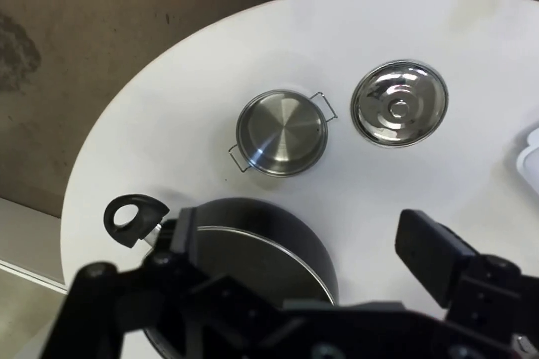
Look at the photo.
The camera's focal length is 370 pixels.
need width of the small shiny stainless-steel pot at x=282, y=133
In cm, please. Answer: Probably around 10.6 centimetres.
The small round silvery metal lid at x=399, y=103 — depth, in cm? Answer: Its depth is about 39.6 centimetres.
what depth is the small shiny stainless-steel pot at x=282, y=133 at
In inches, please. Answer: 17.2 inches or so.
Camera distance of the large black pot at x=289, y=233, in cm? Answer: Depth: 41.3 centimetres.
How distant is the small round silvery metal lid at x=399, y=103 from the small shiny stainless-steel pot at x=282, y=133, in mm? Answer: The distance is about 129 millimetres.
